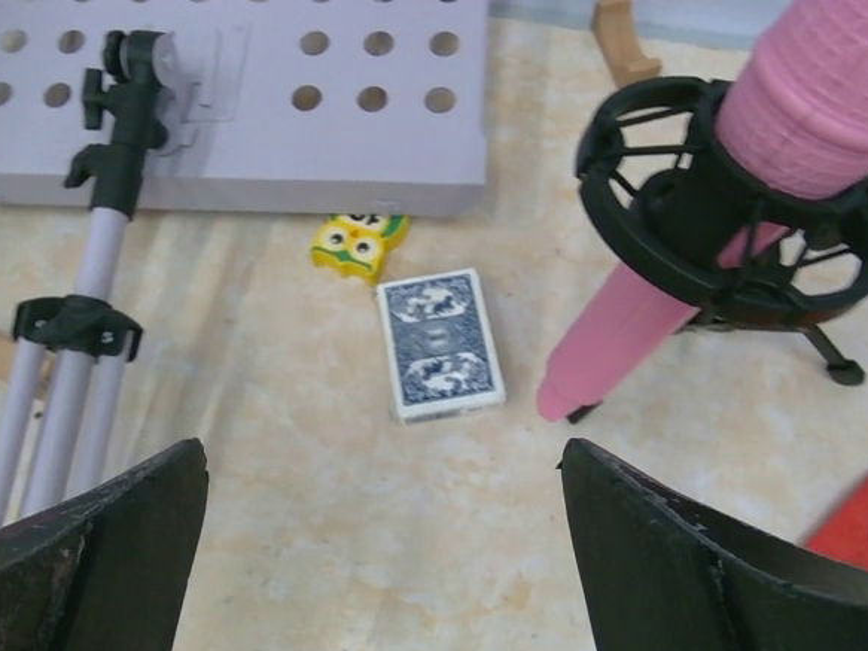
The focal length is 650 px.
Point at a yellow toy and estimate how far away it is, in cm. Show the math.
Position in the image: (359, 237)
Edges: (319, 230), (390, 251)
Size in the image = √((390 − 319)² + (251 − 230)²) = 74 px
Physical size ≈ 5.0 cm
Distance from the camera = focal length × physical size / size in the image = 650 × 5.0 / 74 = 43.9 cm
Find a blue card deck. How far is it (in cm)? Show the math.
Position in the image: (441, 350)
Edges: (387, 354), (491, 337)
Size in the image = √((491 − 387)² + (354 − 337)²) = 105 px
Physical size ≈ 6.4 cm
Distance from the camera = focal length × physical size / size in the image = 650 × 6.4 / 105 = 39.6 cm
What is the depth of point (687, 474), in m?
0.38
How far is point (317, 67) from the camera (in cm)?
41.9
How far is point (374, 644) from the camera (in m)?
0.35
